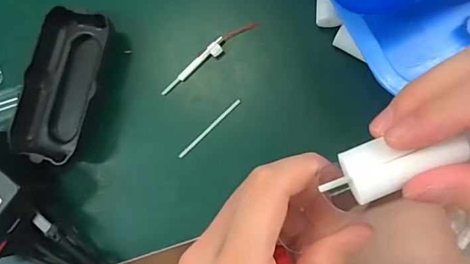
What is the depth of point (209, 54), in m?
0.29
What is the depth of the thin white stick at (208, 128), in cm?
29.4
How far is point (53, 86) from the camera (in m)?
0.28
